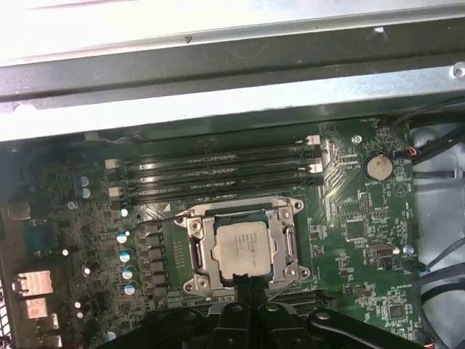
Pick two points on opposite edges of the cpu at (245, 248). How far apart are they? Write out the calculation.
Actual size ~ 4.4 cm
Edges: (212, 253), (268, 246)
Size in pixels = sqrt((268 - 212)**2 + (253 - 246)**2) = 56 px
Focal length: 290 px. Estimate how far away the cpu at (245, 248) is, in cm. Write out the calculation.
Distance from the camera = focal length * actual size / size in pixels = 290 * 4.4 / 56 = 22.8 cm
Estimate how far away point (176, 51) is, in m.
0.07
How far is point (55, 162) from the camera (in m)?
0.23
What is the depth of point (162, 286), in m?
0.23
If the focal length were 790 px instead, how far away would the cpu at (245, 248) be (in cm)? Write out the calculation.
Distance from the camera = focal length * actual size / size in pixels = 790 * 4.4 / 56 = 62.1 cm
